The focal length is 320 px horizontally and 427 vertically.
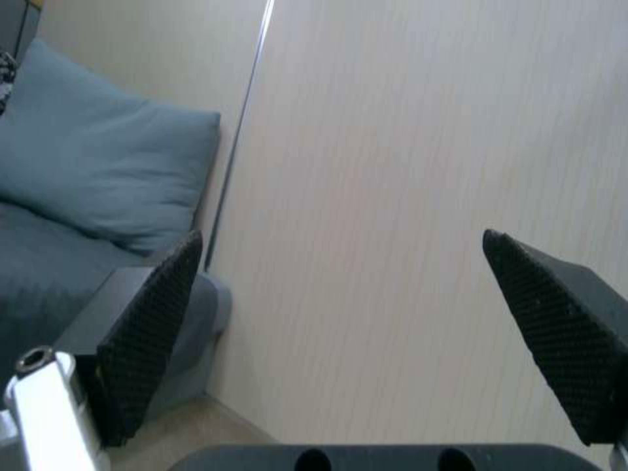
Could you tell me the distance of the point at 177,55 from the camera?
117.3cm

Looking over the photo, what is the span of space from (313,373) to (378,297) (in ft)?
0.808

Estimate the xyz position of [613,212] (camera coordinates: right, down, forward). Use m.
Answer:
(0.636, -0.036, 0.668)

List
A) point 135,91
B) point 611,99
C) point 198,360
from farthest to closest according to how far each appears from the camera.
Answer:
point 135,91 → point 198,360 → point 611,99

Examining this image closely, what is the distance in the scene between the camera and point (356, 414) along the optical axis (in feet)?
2.762

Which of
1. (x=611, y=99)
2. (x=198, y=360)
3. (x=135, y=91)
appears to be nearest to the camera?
(x=611, y=99)

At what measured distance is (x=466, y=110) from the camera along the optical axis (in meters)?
0.796

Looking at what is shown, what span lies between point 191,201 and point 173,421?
1.605 feet

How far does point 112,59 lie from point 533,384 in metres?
1.638

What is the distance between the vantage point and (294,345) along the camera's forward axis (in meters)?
0.923

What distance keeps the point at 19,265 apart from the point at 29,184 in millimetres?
479

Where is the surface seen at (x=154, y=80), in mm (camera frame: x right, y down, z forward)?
(-605, -441, 1201)

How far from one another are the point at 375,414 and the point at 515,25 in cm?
80.7

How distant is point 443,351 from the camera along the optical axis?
2.542 feet

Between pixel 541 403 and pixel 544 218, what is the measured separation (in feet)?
1.006

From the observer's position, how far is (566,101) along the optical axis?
0.715 m

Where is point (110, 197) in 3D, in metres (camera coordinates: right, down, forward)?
(-0.580, -0.080, 0.904)

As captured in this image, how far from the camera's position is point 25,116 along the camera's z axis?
954 millimetres

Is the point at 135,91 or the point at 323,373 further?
the point at 135,91

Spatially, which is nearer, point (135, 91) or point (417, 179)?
point (417, 179)

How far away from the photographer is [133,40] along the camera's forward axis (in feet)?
4.129

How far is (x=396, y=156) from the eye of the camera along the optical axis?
2.804 feet
